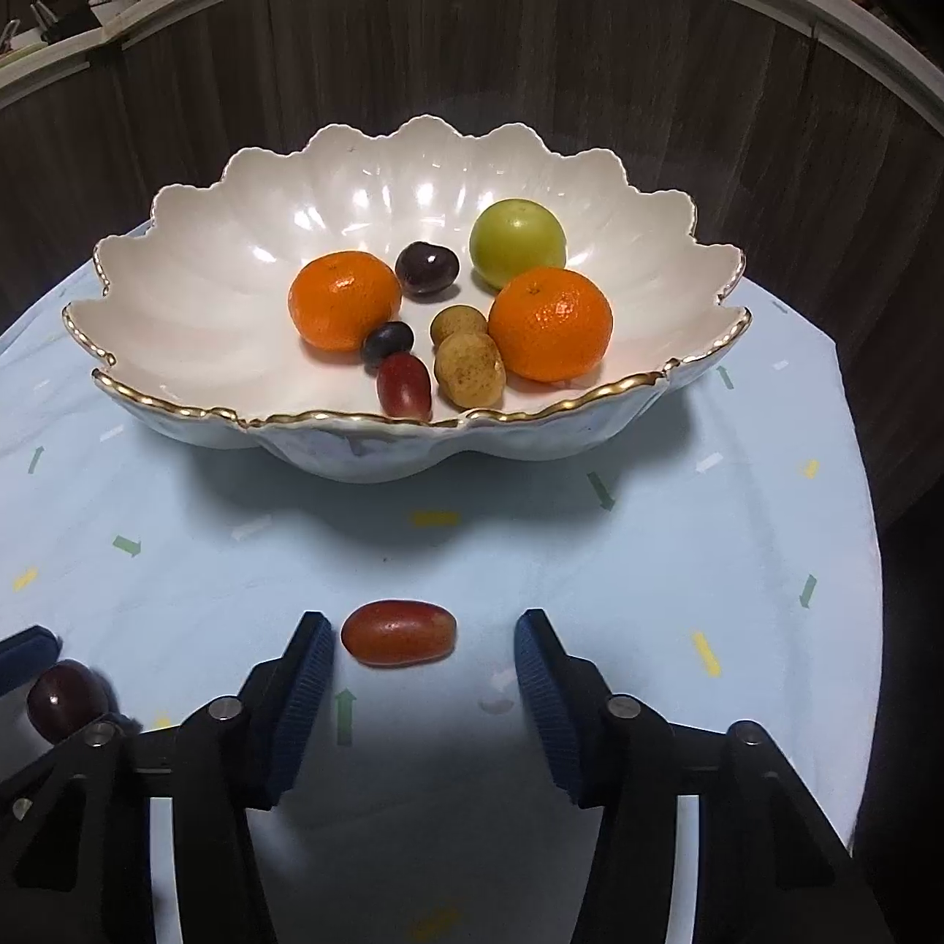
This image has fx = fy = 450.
Input: The red oblong fruit at (385, 631) — how long is it? Reply in plain English.
Output: Looks like 31 millimetres.
Input: Kindly provide the distance between the dark cherry at (425, 268) and the bowl at (190, 335). Reply in plain English.
Output: Just about 111 millimetres.
